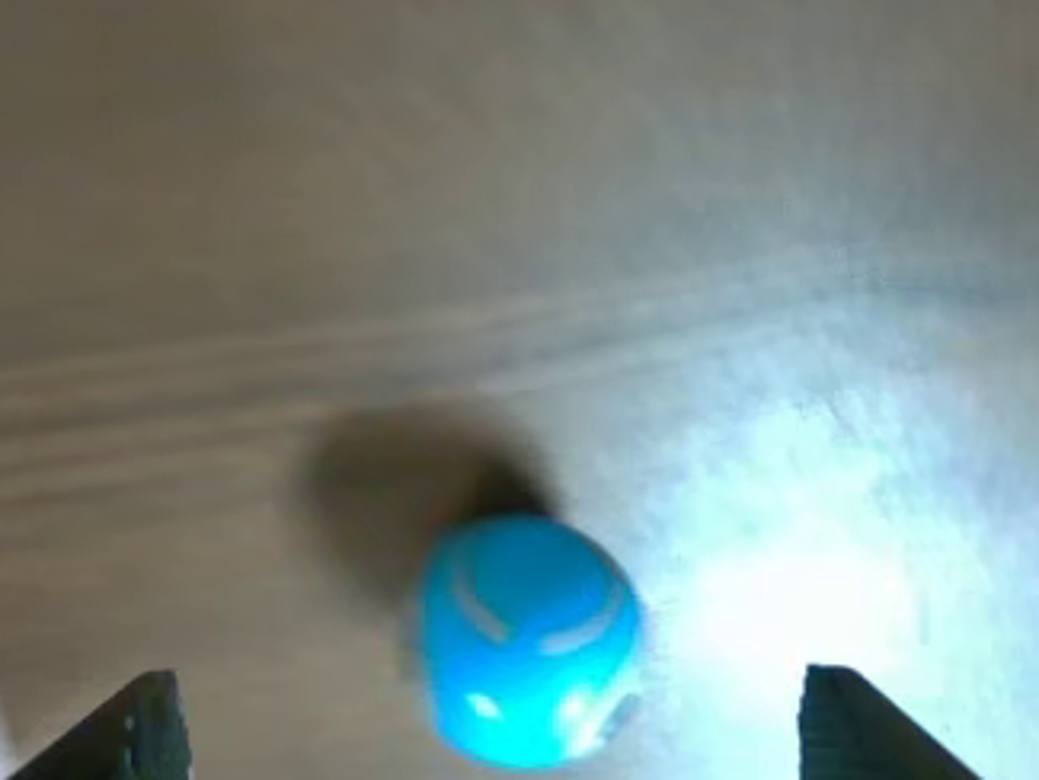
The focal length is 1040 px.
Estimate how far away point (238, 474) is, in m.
0.261
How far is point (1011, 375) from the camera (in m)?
0.288
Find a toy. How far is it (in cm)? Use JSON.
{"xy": [529, 605], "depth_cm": 23.5}
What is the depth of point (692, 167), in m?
0.251
